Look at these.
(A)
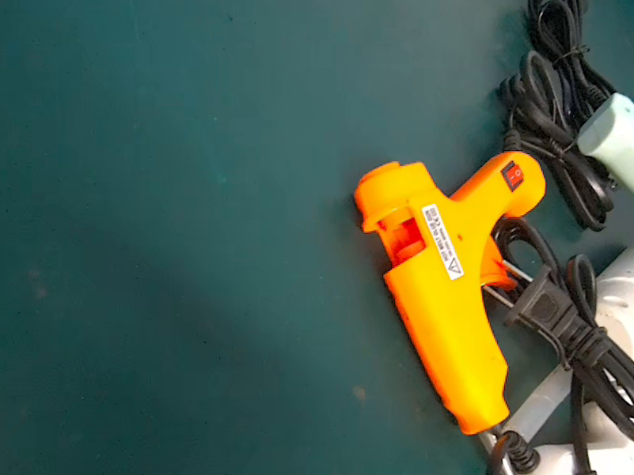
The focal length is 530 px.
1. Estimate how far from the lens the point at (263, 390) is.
15.8 centimeters
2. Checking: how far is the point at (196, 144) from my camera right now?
17.5 centimeters
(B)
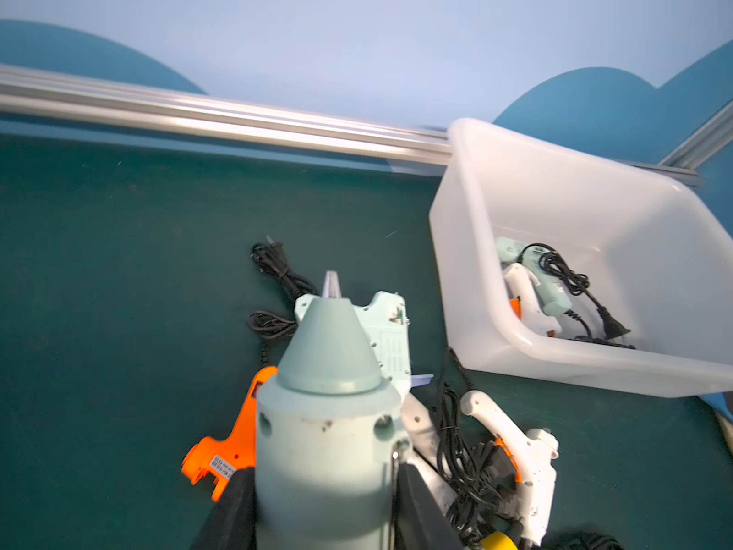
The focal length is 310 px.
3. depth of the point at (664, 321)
46.0 centimeters
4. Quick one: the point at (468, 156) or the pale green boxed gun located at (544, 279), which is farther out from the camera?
the pale green boxed gun located at (544, 279)
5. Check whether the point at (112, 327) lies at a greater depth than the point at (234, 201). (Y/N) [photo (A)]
N
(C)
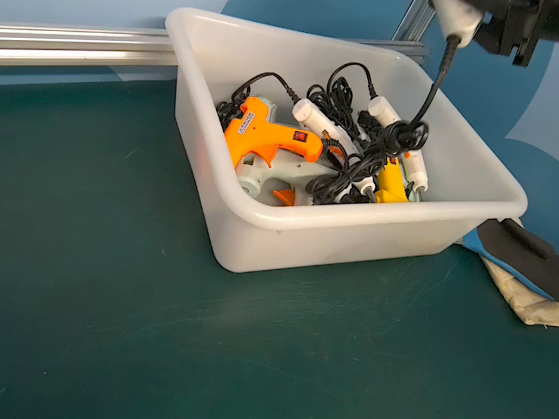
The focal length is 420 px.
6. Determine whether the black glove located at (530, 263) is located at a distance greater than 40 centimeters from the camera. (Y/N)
Y
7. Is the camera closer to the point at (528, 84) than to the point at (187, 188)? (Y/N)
N
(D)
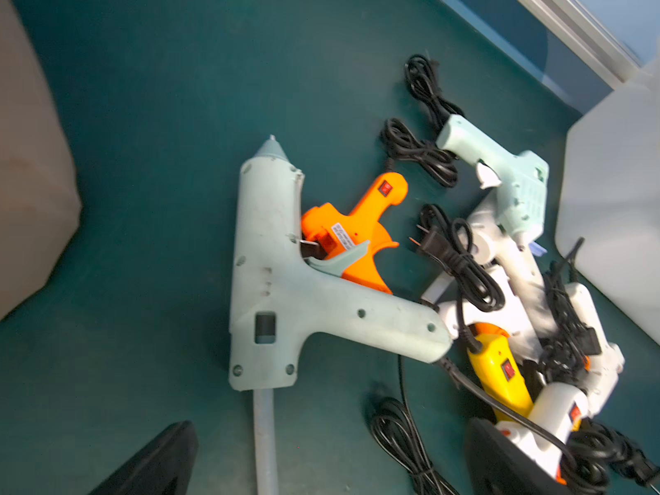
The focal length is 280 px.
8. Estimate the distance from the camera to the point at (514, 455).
7.0 centimeters
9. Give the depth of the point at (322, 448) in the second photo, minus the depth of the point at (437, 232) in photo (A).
-12.2 centimeters
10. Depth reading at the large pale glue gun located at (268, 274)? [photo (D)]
15.4 centimeters
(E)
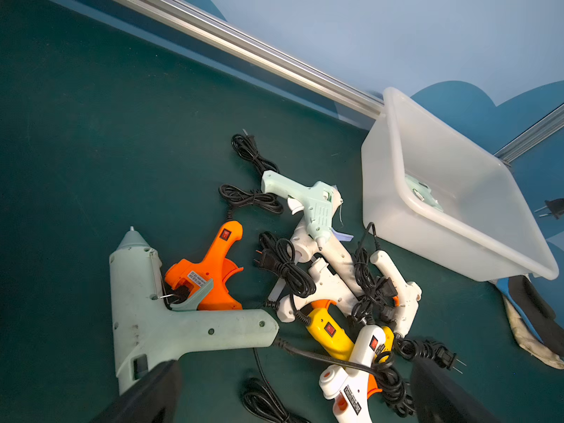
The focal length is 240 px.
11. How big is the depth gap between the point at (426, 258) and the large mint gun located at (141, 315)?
22.2 centimeters
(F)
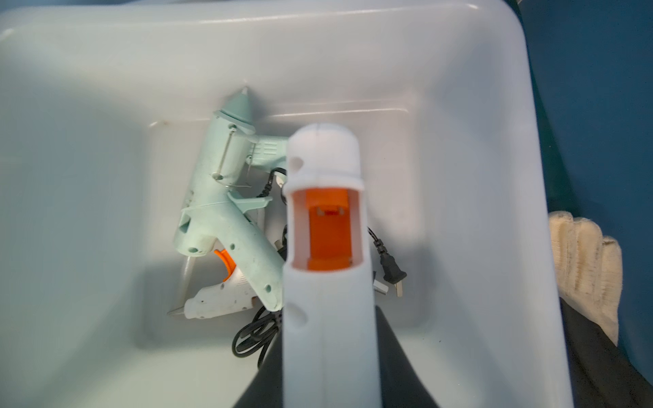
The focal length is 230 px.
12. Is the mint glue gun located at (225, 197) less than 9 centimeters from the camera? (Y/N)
N
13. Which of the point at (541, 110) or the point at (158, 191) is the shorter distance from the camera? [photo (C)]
the point at (158, 191)
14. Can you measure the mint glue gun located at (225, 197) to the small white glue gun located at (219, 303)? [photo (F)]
10.8 centimeters
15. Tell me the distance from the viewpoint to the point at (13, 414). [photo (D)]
13.2 centimeters
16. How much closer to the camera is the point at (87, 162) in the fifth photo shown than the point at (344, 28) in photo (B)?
5.9 centimeters
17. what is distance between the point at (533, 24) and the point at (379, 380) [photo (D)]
48.5 centimeters
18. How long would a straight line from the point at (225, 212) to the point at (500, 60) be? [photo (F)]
25.0 centimeters
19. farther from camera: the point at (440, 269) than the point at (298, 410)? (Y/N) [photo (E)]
Y
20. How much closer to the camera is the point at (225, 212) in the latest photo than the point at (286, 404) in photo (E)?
3.4 centimeters
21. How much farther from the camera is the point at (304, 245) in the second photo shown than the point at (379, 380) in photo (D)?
17.7 centimeters
